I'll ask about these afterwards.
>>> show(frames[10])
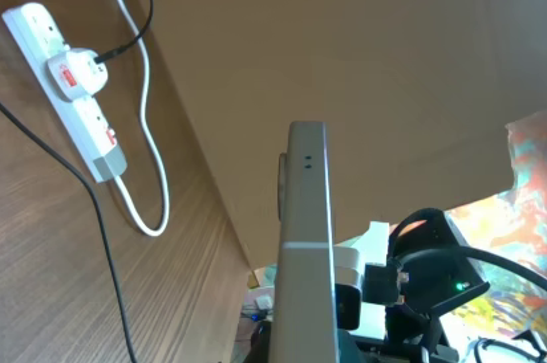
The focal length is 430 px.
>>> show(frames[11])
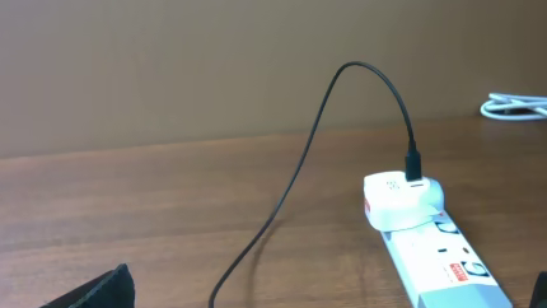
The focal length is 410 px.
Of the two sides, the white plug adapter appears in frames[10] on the left.
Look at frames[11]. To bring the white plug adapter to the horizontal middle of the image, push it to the left.
